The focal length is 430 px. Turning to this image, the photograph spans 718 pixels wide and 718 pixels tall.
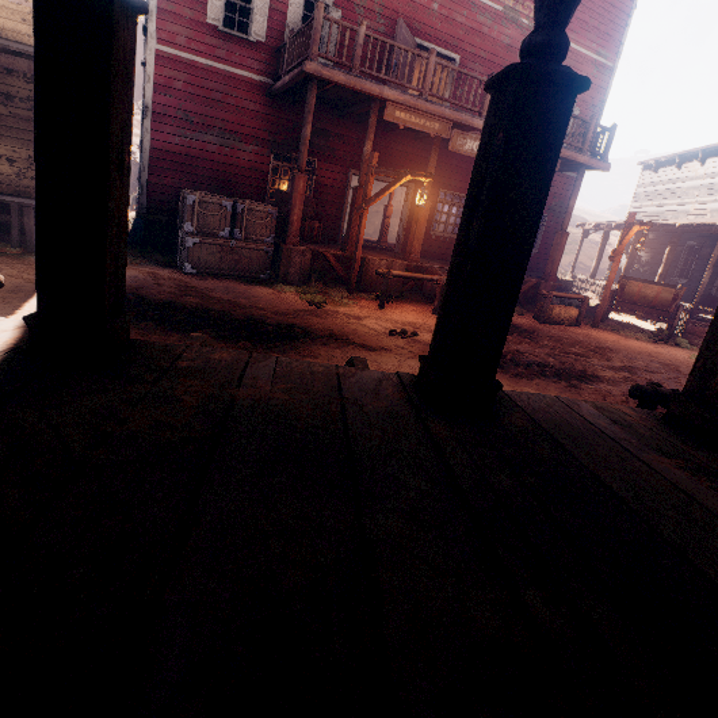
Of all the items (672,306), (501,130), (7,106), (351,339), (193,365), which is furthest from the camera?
(672,306)

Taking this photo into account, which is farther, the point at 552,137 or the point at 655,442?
the point at 655,442

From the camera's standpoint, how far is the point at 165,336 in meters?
5.50

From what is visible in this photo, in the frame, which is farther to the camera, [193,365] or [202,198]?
[202,198]

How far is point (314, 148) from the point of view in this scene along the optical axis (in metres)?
12.5

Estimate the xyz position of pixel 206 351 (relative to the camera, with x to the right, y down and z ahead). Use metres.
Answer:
(-0.89, -0.05, 2.47)

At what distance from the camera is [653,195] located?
69.9 ft

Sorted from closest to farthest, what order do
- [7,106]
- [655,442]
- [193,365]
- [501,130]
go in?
[501,130] → [193,365] → [655,442] → [7,106]

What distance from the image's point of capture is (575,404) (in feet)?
9.31

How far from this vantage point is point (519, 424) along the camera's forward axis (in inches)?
93.4

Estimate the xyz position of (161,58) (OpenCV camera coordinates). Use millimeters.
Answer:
(-4880, -7427, 10083)

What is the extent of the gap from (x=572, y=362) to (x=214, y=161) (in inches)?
400

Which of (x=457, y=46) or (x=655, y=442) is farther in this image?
(x=457, y=46)

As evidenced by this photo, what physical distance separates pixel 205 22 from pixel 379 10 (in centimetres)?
501

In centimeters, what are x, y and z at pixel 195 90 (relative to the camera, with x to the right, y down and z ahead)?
(-423, -697, 1063)

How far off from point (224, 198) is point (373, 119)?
4104 millimetres

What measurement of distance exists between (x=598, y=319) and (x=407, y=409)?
13.0 meters

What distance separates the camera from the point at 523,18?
1395cm

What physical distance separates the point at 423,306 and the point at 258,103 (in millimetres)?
7168

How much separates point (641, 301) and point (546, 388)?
8.56 metres

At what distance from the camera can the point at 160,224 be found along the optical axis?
11.5 m

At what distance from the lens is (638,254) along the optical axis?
21626mm

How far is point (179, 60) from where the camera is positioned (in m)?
10.2
